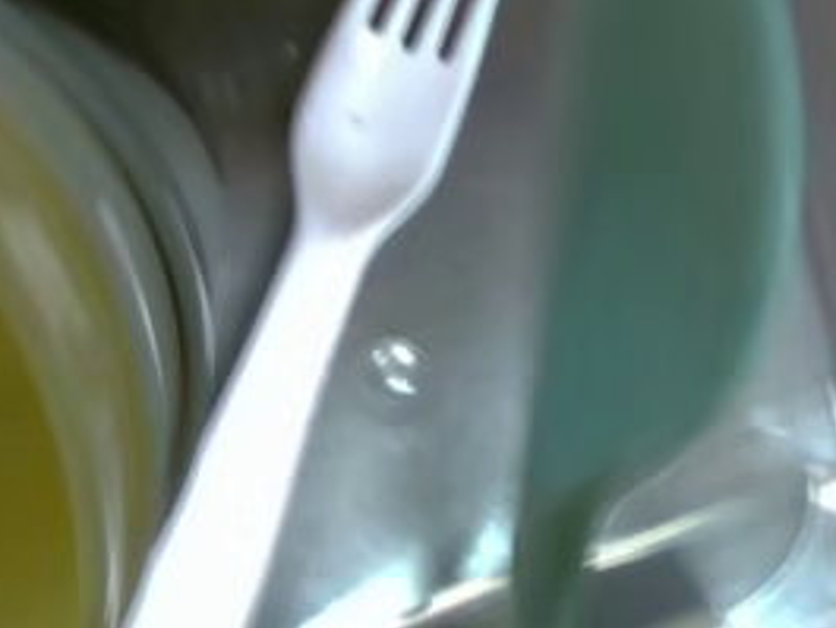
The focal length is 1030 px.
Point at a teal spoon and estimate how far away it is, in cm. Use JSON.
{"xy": [682, 121], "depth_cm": 18.5}
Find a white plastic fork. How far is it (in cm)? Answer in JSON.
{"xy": [383, 102], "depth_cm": 17.5}
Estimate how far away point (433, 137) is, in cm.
17.8
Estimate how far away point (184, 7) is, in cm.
16.8
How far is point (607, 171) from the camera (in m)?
0.185
